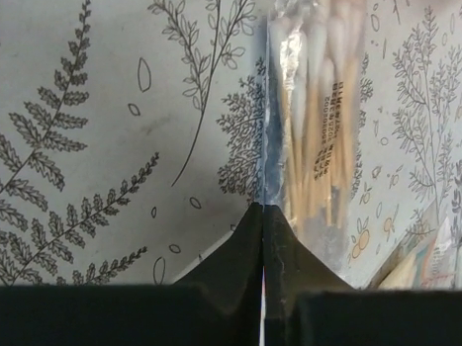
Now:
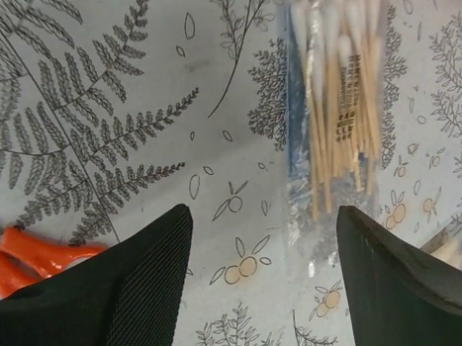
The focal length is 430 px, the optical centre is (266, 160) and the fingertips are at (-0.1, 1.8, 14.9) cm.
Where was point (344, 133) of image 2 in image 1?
[321, 169]
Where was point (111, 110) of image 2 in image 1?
[44, 204]
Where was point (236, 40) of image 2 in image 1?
[202, 84]
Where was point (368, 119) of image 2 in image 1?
[343, 149]
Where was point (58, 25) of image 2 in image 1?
out of view
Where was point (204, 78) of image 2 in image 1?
[165, 139]
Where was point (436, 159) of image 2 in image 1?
[395, 178]
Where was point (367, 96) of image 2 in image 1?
[345, 125]
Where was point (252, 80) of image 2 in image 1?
[221, 131]
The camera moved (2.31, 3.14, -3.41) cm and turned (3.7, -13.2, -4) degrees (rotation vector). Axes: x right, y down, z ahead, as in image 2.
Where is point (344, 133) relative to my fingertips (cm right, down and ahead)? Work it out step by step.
In image 1: (321, 169)
Lens distortion: small
Without the rotation = (321, 169) rotated by (-3.7, 13.2, 4) degrees = (425, 206)
Parallax in x = 425 - 344 = 81 px
Pixels from centre = 425 - 266 = 159 px
Depth = (focal length × move right - pixels from centre × move ahead) / parallax = (430 × 2.31 - 159 × (-3.41)) / 81 = (993.3 - (-542.19)) / 81 = 1535.49 / 81 = 19.0 cm
Right of the camera = (x - centre x) × depth / focal length = (344 - 266) × 19.0 / 430 = 3.4 cm
Down from the camera = (y - centre y) × depth / focal length = (133 - 160) × 19.0 / 430 = -1.2 cm
From the fingertips = (right, down, depth) - fingertips = (3.4, -1.2, 19.0) - (-0.1, 1.8, 14.9) = (3.5, -3.0, 4.1) cm
Would the fingertips close on that exact spot? no
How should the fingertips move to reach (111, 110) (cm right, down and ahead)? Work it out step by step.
In image 1: (44, 204)
Lens distortion: small
Without the rotation = (44, 204) rotated by (-3.7, 13.2, 4) degrees = (154, 216)
Parallax in y = 216 - 110 = 106 px
Pixels from centre = 216 - 160 = 56 px
Depth = (focal length × move down - pixels from centre × move ahead) / parallax = (430 × 3.14 - 56 × (-3.41)) / 106 = (1350.2 - (-190.96)) / 106 = 1541.16 / 106 = 14.5 cm
Right of the camera = (x - centre x) × depth / focal length = (111 - 266) × 14.5 / 430 = -5.2 cm
Down from the camera = (y - centre y) × depth / focal length = (110 - 160) × 14.5 / 430 = -1.7 cm
From the fingertips = (right, down, depth) - fingertips = (-5.2, -1.7, 14.5) - (-0.1, 1.8, 14.9) = (-5.1, -3.5, -0.4) cm
Would the fingertips close on that exact spot? no
